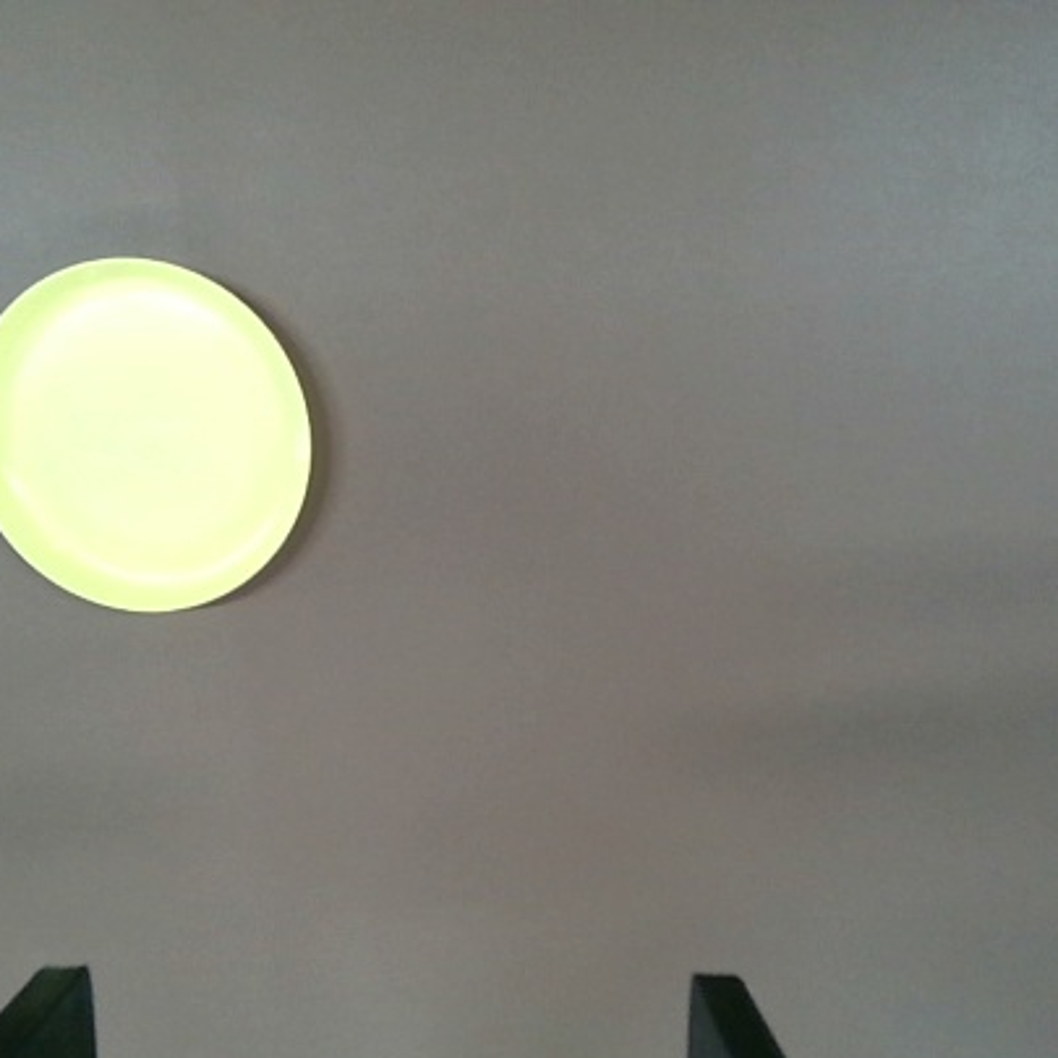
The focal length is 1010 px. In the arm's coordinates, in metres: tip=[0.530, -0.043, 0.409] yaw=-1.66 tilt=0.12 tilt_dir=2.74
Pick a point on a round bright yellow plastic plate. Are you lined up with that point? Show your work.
Round bright yellow plastic plate: pixel (134, 406)
Going straight down, the gripper lands at: (468, 571)
Error right in the picture ~ -0.177 m
Error up in the picture ~ 0.093 m
Picture right, in the arm's axes = (cos(yaw), sin(yaw)) = (cos(-1.66), sin(-1.66)) = (-0.089, -0.996)
Picture up, in the arm's axes = (-sin(yaw), cos(yaw)) = (0.996, -0.089)
Move = error right * picture right + error up * picture up = -0.177 * (-0.089, -0.996) + 0.093 * (0.996, -0.089) = (0.108, 0.168) m
Goal = tip + move = (0.530, -0.043) + (0.108, 0.168) = (0.638, 0.125) m
Distance to move = sqrt(0.108**2 + 0.168**2) = 0.200 m
Lined up (within 0.02 m)? 0.200 >= 0.02, so no
